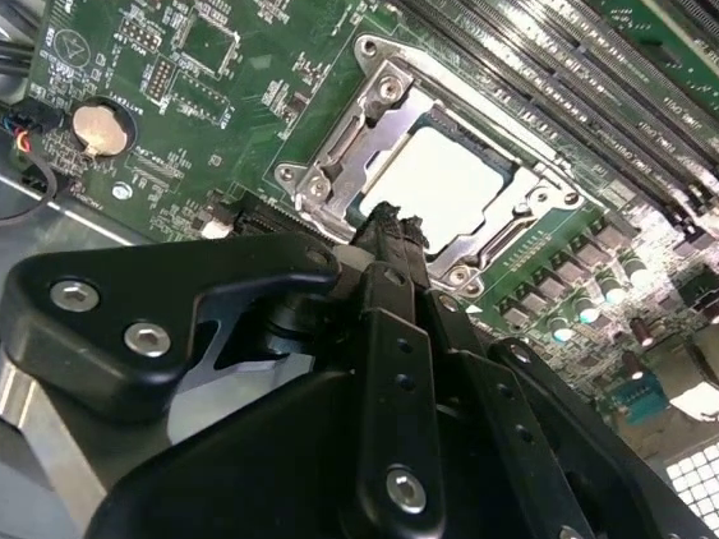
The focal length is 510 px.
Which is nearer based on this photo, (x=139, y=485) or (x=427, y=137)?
(x=139, y=485)

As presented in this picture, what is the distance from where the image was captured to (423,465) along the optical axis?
0.067 metres

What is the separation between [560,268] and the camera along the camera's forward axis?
0.206m

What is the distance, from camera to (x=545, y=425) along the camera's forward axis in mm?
102

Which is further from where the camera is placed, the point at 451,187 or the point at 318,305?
the point at 451,187

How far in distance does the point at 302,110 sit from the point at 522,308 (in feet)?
0.413

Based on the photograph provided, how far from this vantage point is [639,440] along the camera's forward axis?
0.246 meters

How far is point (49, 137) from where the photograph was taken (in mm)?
194

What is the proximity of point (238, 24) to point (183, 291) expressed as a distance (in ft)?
0.388

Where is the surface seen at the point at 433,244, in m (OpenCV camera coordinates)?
(0.029, -0.010, 0.202)

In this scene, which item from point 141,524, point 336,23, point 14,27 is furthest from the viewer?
point 14,27

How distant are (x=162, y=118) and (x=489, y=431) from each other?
16.2 cm

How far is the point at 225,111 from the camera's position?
0.599ft

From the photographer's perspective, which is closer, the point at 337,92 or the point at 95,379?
the point at 95,379

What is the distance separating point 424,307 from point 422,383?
4.3 cm

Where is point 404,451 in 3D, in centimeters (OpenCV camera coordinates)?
(0.6, 2.5, 6.8)

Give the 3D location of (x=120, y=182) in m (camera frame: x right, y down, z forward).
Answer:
(-0.097, -0.035, 0.203)

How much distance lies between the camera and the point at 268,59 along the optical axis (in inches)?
6.71

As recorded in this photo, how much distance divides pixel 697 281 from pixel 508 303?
7.7 cm

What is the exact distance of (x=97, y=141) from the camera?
18.7cm

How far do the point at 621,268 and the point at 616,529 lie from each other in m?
0.149

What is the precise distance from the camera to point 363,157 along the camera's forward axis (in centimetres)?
18.2

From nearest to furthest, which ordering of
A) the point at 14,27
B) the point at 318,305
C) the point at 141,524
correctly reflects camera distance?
the point at 141,524
the point at 318,305
the point at 14,27
